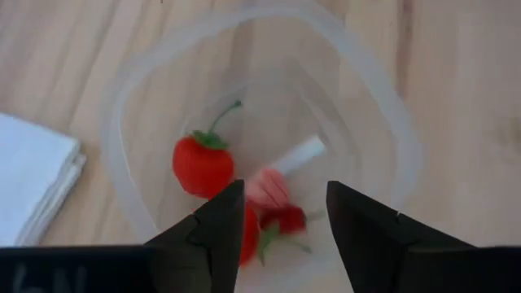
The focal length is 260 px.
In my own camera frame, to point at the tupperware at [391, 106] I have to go up.
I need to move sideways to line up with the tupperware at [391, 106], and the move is 0.090 m to the right.
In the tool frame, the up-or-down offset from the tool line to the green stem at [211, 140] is 0.003 m up.
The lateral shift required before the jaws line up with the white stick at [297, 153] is 0.016 m to the right.
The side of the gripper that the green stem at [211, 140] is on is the left.
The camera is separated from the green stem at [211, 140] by 0.167 m.
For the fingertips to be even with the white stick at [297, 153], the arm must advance 0.088 m.
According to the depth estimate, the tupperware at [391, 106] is 0.205 m from the camera.
